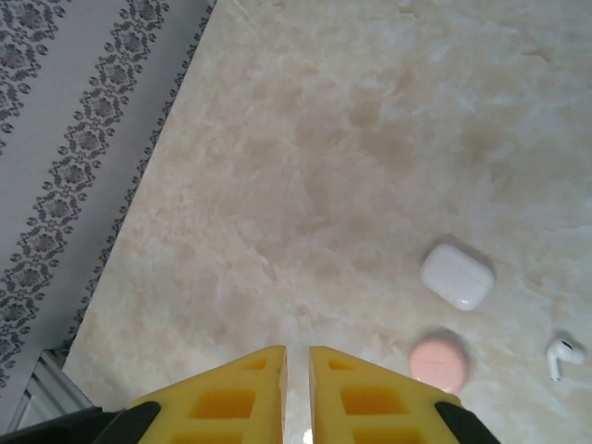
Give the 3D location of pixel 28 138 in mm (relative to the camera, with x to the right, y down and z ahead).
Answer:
(-389, -127, 522)

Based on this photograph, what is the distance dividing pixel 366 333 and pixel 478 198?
17.2 centimetres

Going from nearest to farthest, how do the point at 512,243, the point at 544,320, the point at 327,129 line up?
the point at 544,320, the point at 512,243, the point at 327,129

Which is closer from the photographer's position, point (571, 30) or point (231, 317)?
point (571, 30)

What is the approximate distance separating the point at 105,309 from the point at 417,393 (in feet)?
1.998

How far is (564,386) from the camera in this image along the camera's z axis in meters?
0.284

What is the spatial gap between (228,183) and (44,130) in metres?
0.295

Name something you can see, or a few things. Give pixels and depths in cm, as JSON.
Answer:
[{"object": "pink case", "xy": [437, 362], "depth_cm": 31.3}, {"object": "white case", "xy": [455, 274], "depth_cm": 32.3}, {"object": "white earbud", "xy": [561, 355], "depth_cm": 28.1}]

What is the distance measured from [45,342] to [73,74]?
1.480 ft

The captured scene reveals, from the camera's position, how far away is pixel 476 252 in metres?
0.338

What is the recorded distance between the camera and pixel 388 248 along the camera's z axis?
37.9 centimetres

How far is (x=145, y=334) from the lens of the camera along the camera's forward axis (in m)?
0.516

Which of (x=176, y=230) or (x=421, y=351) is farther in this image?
(x=176, y=230)

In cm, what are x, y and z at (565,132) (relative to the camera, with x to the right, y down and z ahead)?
(24.4, -8.4, 32.5)

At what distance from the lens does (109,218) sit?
65.8 centimetres

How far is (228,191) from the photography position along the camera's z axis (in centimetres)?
50.5

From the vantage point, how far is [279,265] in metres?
0.437

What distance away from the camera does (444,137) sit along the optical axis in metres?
0.378
